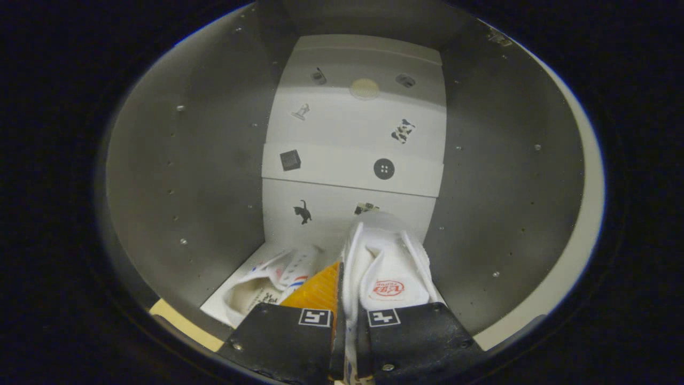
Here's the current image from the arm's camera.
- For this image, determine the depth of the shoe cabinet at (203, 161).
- around 5.8 in
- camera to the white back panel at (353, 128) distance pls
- around 11.1 in
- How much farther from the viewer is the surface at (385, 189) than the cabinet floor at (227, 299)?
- around 6.5 in
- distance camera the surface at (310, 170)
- around 11.8 in
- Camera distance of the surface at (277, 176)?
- around 11.9 in
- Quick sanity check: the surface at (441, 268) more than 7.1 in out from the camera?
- yes
